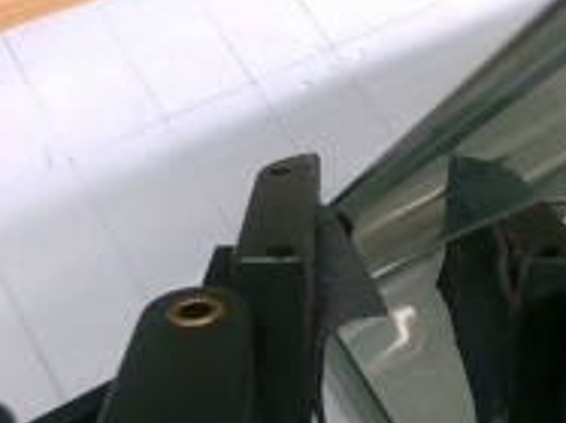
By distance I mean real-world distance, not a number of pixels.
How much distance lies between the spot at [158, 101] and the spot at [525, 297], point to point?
The real-world distance between the spot at [158, 101] and the spot at [525, 297] is approximately 6.1 in.
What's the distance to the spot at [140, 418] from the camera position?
The spot at [140, 418] has a depth from the camera of 2.5 in.
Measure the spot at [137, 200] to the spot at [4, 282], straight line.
The distance of the spot at [137, 200] from the spot at [4, 282] is about 1.6 in.
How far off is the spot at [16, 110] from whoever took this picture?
The picture puts the spot at [16, 110] at a depth of 8.1 in.
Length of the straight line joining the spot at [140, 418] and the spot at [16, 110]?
The distance of the spot at [140, 418] from the spot at [16, 110] is about 6.5 in.
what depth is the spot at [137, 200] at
From the viewpoint of this photo, the spot at [137, 200] is 7.8 in away.
